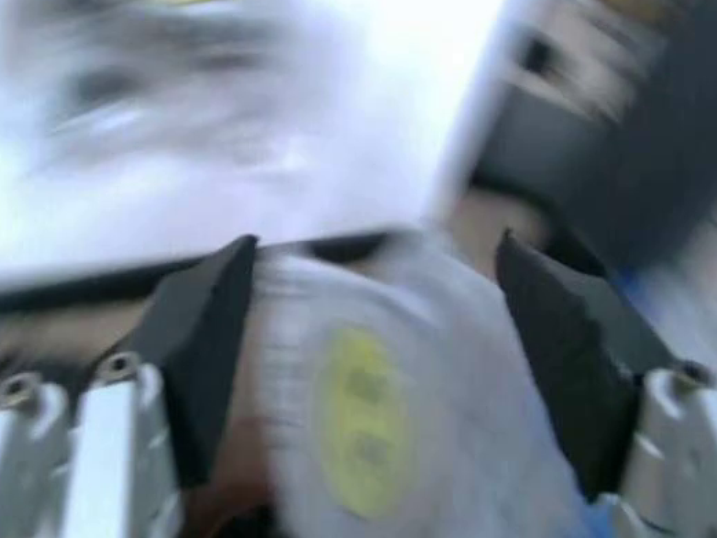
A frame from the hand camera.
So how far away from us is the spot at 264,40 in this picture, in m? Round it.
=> 0.42 m, roughly.
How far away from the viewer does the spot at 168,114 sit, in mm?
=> Around 431 mm.
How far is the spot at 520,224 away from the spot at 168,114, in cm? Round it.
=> It comes to 80 cm.
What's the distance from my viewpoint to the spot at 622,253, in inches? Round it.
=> It's 27 in away.
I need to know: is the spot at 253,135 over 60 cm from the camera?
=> no
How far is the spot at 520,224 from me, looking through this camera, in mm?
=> Close to 1009 mm.
